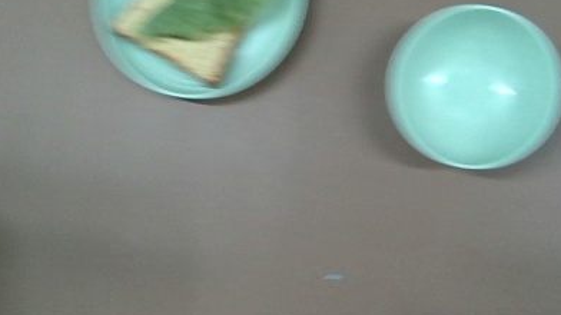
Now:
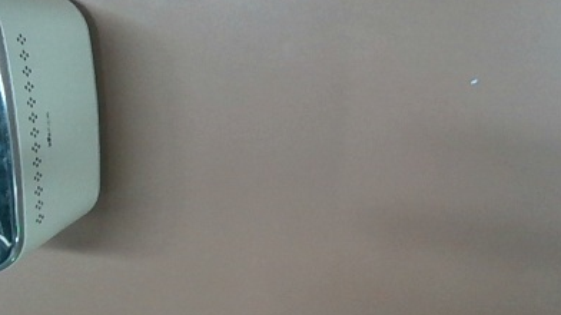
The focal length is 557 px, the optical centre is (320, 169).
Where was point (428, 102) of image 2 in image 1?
[281, 299]
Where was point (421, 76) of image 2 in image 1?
[272, 269]
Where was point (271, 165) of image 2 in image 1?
out of view
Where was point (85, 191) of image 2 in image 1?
out of view
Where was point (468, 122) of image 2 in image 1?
out of view
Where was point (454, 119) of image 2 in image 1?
out of view
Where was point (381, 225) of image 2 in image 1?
out of view
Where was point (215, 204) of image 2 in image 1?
out of view
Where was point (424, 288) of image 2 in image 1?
out of view
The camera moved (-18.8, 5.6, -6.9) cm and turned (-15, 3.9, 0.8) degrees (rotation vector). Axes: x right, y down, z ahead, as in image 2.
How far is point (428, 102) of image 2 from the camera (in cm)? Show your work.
Same point in image 1: (281, 299)
Lens distortion: small
With the camera's turn undone = (281, 299) rotated by (15, -3.9, -0.8) degrees = (245, 152)
Disparity in x = 245 − 428 = -183 px
Pixels from centre = 245 − 320 = -75 px
Depth = (focal length × move right − pixels from centre × move ahead) / disparity = (557 × (-18.8) − (-75) × (-6.9)) / (-183) = (-10471.6 − 517.5) / (-183) = -10989.1 / (-183) = 60.0 cm
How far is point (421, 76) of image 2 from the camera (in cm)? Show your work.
Same point in image 1: (272, 269)
Lens distortion: small
With the camera's turn undone = (272, 269) rotated by (15, -3.9, -0.8) degrees = (235, 123)
Disparity in x = 235 − 421 = -186 px
Pixels from centre = 235 − 320 = -85 px
Depth = (focal length × move right − pixels from centre × move ahead) / disparity = (557 × (-18.8) − (-85) × (-6.9)) / (-186) = (-10471.6 − 586.5) / (-186) = -11058.1 / (-186) = 59.5 cm
